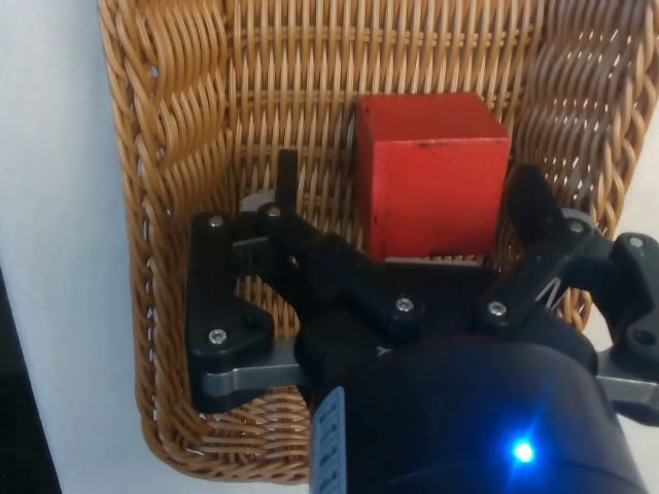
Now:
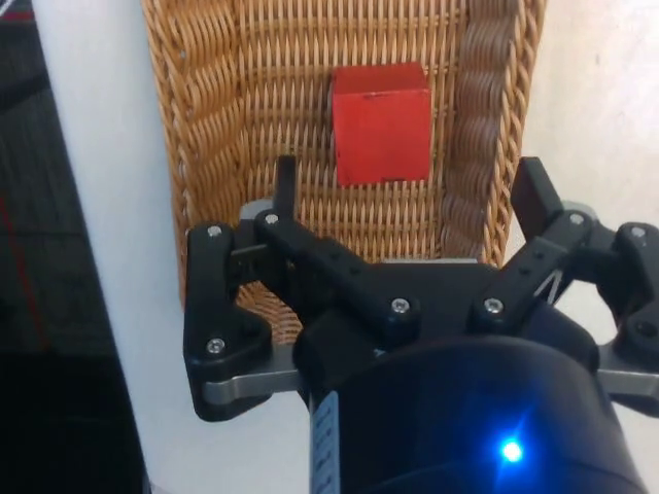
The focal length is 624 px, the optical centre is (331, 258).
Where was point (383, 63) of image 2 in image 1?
[426, 92]
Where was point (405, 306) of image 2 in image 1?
moved
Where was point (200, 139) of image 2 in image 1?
[174, 190]
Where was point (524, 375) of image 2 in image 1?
on the gripper
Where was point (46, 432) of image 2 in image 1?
out of view
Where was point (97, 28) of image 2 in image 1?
[25, 25]
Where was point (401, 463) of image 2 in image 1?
on the gripper
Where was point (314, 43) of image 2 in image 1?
[335, 61]
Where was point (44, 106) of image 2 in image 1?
out of view
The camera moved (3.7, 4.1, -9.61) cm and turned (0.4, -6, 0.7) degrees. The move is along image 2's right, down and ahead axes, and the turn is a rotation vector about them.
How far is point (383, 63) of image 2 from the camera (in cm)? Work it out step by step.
Same point in image 1: (426, 92)
Lens distortion: small
Without the rotation = (426, 92) rotated by (-0.4, 6, -0.7) degrees = (492, 92)
Parallax in x = 492 − 383 = 109 px
Pixels from centre = 492 − 331 = 161 px
Depth = (focal length × move right − pixels from centre × move ahead) / parallax = (624 × 3.7 − 161 × (-9.61)) / 109 = (2308.8 − (-1547.21)) / 109 = 3856.01 / 109 = 35.4 cm
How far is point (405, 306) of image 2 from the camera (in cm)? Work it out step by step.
Same point in image 1: it moved, so can't triangulate
Depth by eye ≈ 13.4 cm
